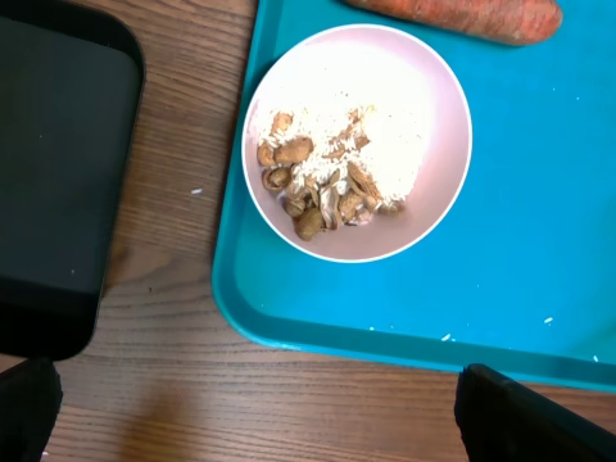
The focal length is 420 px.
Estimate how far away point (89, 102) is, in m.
0.236
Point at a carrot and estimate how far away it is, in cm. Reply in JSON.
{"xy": [510, 21], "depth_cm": 22.5}
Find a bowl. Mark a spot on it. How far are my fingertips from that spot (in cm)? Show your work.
Where the fingertips would meet: pixel (254, 379), depth ≈ 9.5 cm
Bowl: pixel (399, 59), depth ≈ 21.3 cm
Ahead = object depth − fingertip depth = 21.3 − 9.5 = 11.8 cm
Right of the fingertips ≈ 7.3 cm
Down from the fingertips ≈ -12.2 cm
Distance = √(ahead² + right² + down²) = √(11.8² + 7.3² + (-12.2)²) = 18.5 cm
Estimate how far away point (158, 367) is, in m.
0.282
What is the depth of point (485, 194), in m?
0.271
